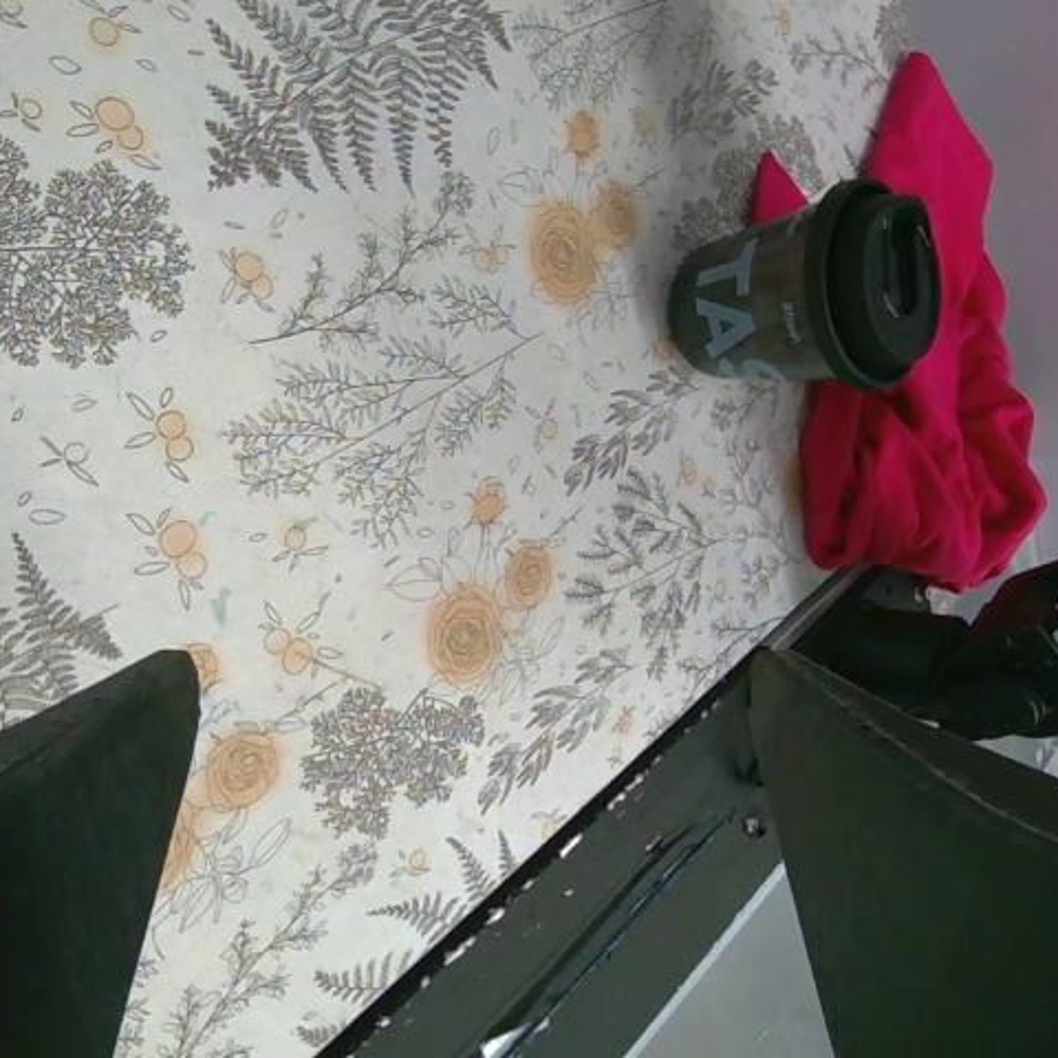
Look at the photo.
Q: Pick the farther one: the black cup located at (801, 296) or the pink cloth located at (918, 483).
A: The pink cloth is further away.
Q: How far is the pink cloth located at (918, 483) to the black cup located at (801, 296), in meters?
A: Roughly 0.22 m in a straight line.
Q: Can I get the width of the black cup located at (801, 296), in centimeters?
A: It's about 7 cm across.
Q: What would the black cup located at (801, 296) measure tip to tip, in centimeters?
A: That's around 11 cm.
